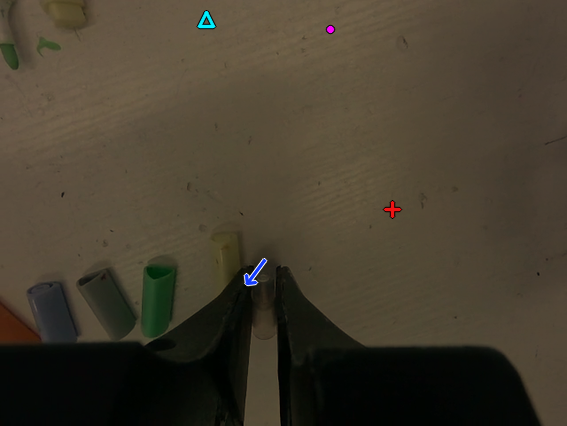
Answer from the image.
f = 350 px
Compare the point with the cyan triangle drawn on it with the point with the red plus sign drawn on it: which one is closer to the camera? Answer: The point with the cyan triangle drawn on it
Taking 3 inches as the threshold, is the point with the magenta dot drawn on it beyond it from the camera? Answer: Yes
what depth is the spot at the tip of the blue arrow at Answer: 4.8 inches
